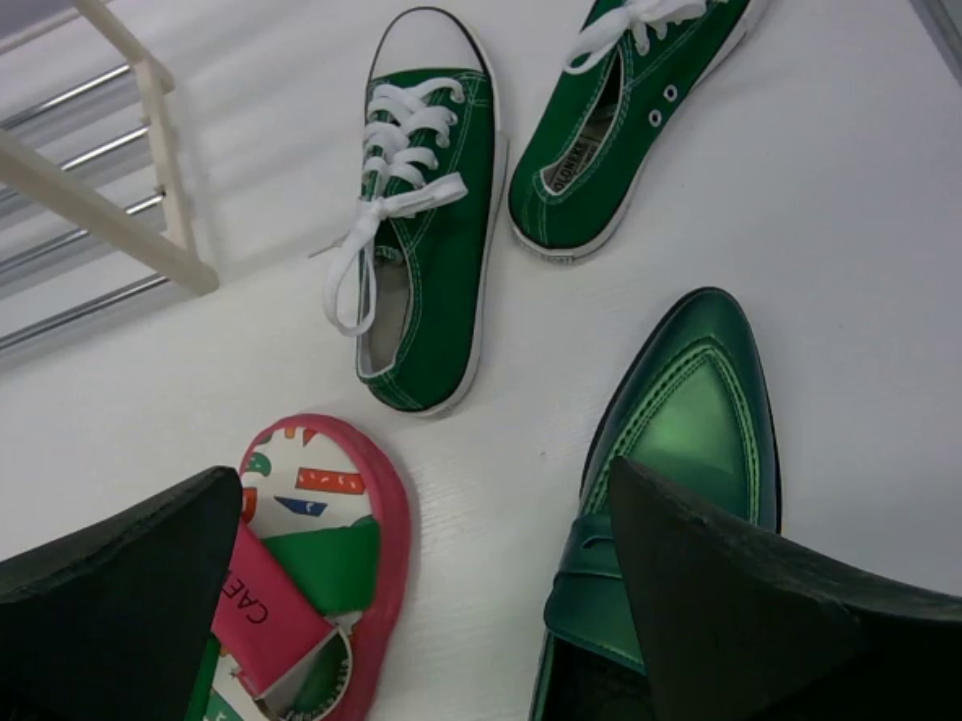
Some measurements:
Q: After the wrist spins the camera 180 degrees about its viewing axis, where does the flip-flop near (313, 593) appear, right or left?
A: Right.
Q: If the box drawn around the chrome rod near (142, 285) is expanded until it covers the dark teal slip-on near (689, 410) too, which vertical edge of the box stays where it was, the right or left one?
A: Left.
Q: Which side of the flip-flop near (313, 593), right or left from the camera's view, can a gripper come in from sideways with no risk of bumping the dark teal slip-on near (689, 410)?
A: Left.
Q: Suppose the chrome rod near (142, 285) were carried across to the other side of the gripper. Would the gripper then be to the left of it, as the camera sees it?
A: Yes.
